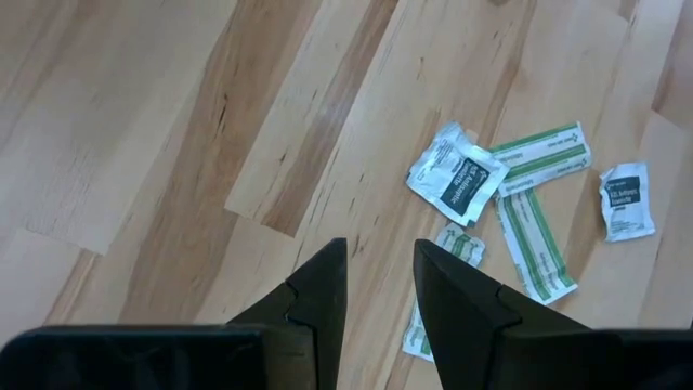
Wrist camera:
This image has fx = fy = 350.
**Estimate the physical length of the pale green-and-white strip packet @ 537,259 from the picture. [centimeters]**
Around 7.9 centimeters.

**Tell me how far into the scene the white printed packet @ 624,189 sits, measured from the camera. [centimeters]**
Around 26.3 centimeters.

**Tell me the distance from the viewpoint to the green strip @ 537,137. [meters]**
Around 0.251 meters.

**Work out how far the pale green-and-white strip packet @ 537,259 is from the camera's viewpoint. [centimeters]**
Around 24.4 centimeters.

